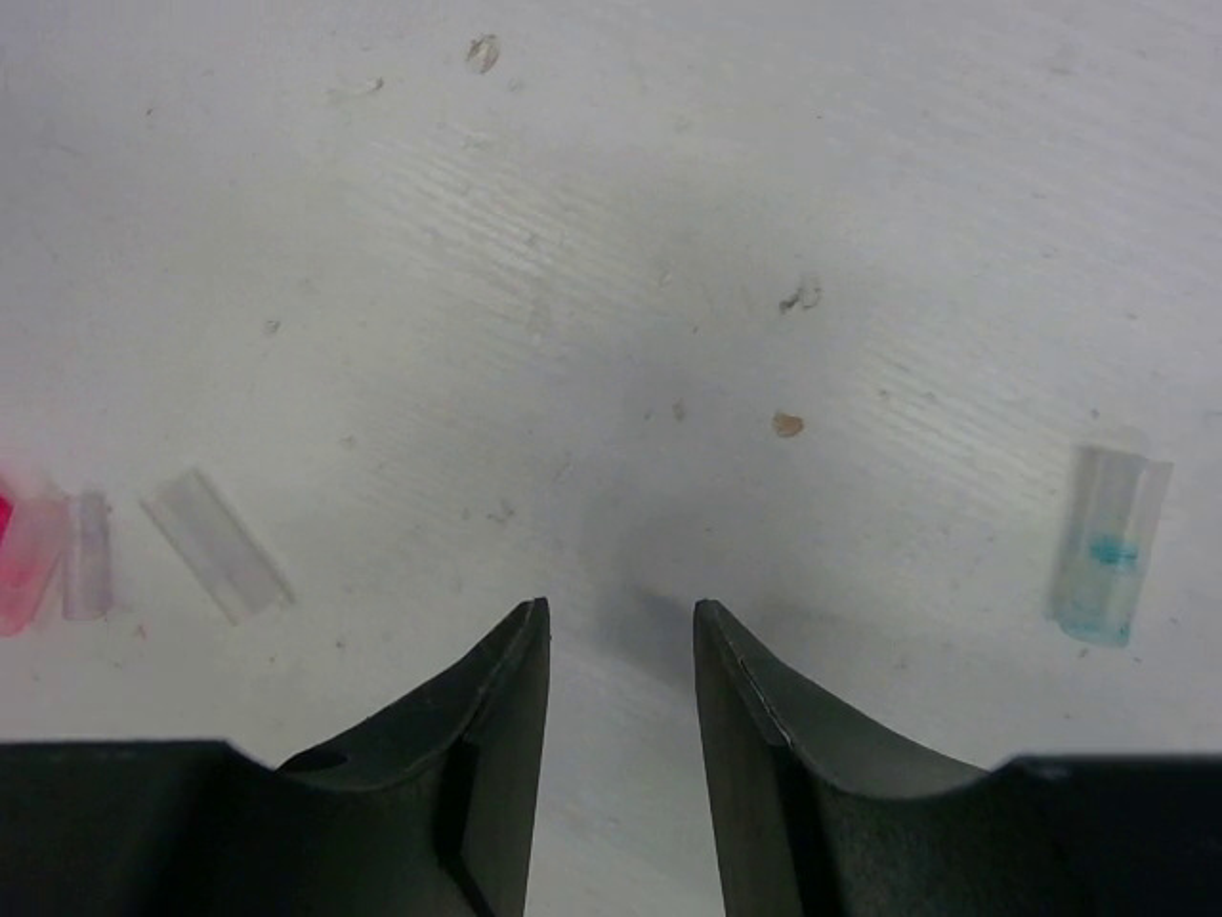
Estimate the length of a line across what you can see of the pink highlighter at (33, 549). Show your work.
Real size ≈ 3.4 cm
Edge pixels: (33, 499), (33, 616)
Size in pixels = 616 - 499 = 117 px
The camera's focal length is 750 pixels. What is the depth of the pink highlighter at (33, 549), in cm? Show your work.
Depth = focal length * real size / size in pixels = 750 * 3.4 / 117 = 21.8 cm
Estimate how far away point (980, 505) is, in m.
0.16
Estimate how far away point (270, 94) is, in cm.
17.7
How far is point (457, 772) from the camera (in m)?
0.08
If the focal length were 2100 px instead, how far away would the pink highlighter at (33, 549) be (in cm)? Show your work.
Depth = focal length * real size / size in pixels = 2100 * 3.4 / 117 = 61.0 cm
